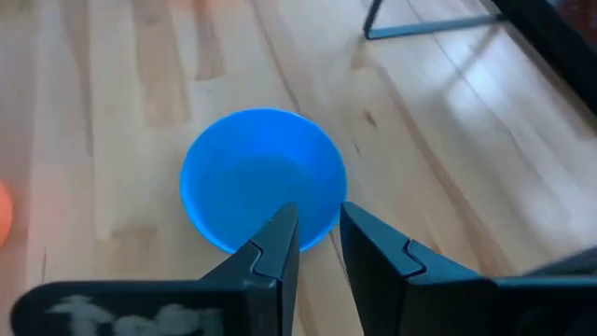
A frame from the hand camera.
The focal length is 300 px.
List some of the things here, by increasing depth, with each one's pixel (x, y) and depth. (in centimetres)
blue bowl: [248, 164]; 27.0 cm
black metal frame: [369, 33]; 37.2 cm
black metal frame: [574, 57]; 37.9 cm

